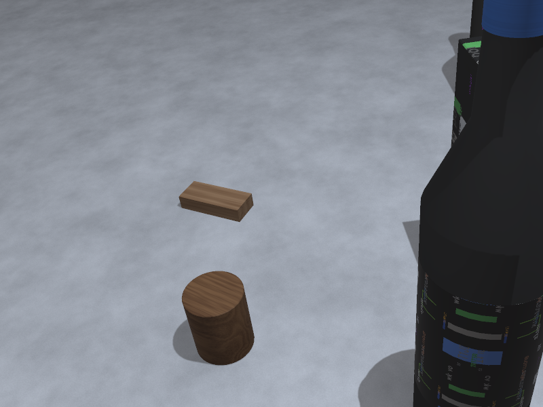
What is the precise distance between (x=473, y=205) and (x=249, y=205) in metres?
0.374

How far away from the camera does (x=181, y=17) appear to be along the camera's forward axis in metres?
1.147

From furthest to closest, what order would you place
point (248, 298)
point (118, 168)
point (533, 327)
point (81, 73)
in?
1. point (81, 73)
2. point (118, 168)
3. point (248, 298)
4. point (533, 327)

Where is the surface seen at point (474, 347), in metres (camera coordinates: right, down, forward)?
(0.112, 0.080, 0.329)

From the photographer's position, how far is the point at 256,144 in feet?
2.442

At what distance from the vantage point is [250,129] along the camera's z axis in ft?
2.545

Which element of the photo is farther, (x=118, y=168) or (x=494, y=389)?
(x=118, y=168)

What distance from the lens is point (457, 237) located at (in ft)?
0.961

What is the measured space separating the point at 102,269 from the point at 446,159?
0.399 m

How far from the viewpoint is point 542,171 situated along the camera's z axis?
27.6cm

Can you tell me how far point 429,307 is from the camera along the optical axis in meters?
0.339

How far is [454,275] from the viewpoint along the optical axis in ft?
1.005

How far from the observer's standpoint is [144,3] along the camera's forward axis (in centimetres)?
124.0

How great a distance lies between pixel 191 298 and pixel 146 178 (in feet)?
0.931

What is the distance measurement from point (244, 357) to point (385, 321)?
12.2cm

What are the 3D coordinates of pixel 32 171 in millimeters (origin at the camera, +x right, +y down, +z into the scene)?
(-304, -40, 759)

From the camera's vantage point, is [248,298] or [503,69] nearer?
[503,69]

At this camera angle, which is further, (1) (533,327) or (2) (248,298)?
(2) (248,298)

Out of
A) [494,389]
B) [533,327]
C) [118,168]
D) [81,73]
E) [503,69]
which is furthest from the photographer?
[81,73]

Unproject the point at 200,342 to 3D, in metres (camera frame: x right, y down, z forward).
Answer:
(-0.056, 0.110, 0.473)

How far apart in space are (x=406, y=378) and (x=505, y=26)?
0.293m

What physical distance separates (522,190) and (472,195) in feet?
0.072

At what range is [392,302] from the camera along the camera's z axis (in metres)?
0.514
